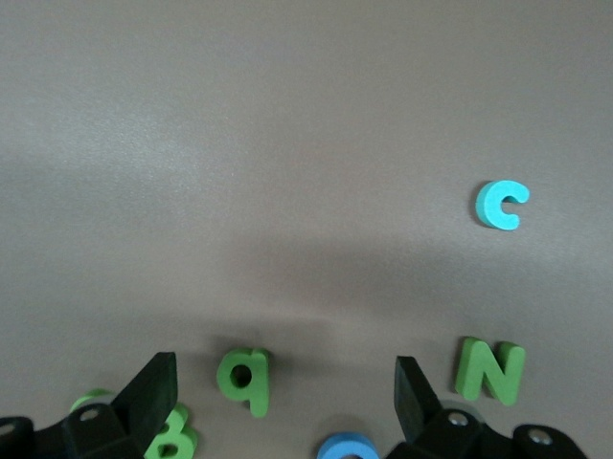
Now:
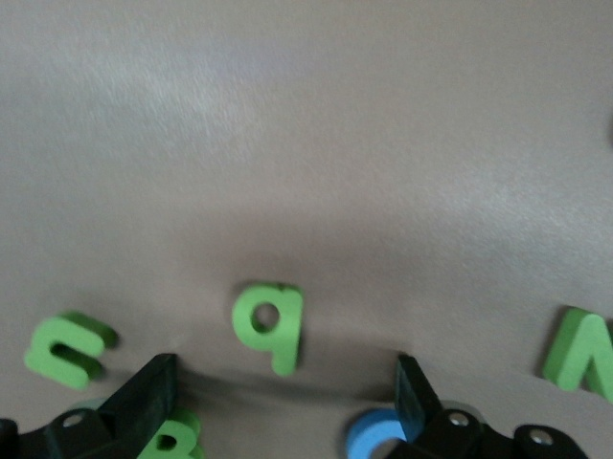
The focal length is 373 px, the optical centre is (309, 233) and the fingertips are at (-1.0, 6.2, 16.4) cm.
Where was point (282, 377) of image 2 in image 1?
[258, 418]
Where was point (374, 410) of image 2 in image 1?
[334, 435]
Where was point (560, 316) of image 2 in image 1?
[460, 344]
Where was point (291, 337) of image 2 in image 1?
[263, 387]
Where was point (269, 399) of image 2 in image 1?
[250, 435]
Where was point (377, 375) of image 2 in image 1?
[333, 409]
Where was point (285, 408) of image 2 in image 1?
[265, 443]
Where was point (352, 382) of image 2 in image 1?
[314, 416]
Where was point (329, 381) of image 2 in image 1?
[296, 418]
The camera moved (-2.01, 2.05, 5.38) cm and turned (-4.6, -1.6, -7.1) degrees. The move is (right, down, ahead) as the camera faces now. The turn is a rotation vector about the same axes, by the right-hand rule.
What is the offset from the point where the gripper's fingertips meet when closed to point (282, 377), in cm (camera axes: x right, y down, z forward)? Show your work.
In image 1: (258, 418)
Lens distortion: small
Corrected for the turn = (258, 418) rotated by (4.6, 1.6, 7.1) degrees = (250, 375)
Shift in x = 250 − 282 = -32 px
Pixels from centre = 250 − 309 = -59 px
Depth = (focal length × move right − pixels from centre × move ahead) / shift = (373 × (-2.01) − (-59) × 5.38) / (-32) = (-749.73 − (-317.42)) / (-32) = -432.31 / (-32) = 13.5 cm
Right of the camera = (x − centre x) × depth / focal length = (282 − 309) × 13.5 / 373 = -1.0 cm
Down from the camera = (y − centre y) × depth / focal length = (377 − 233) × 13.5 / 373 = 5.2 cm
Offset = (right, down, depth) − fingertips = (-1.0, 5.2, 13.5) − (-1.0, 6.2, 16.4) = (0.0, -1.0, -2.9) cm
Would closing now pinch that exact spot? maybe
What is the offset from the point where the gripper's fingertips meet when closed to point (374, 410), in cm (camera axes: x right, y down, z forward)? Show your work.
In image 1: (334, 435)
Lens distortion: small
Corrected for the turn = (334, 435) rotated by (4.6, 1.6, 7.1) degrees = (321, 400)
Shift in x = 321 − 374 = -53 px
Pixels from centre = 321 − 309 = 12 px
Depth = (focal length × move right − pixels from centre × move ahead) / shift = (373 × (-2.01) − 12 × 5.38) / (-53) = (-749.73 − 64.56) / (-53) = -814.29 / (-53) = 15.4 cm
Right of the camera = (x − centre x) × depth / focal length = (374 − 309) × 15.4 / 373 = 2.7 cm
Down from the camera = (y − centre y) × depth / focal length = (410 − 233) × 15.4 / 373 = 7.3 cm
Offset = (right, down, depth) − fingertips = (2.7, 7.3, 15.4) − (-1.0, 6.2, 16.4) = (3.7, 1.1, -1.0) cm
Would closing now pinch that exact spot? maybe
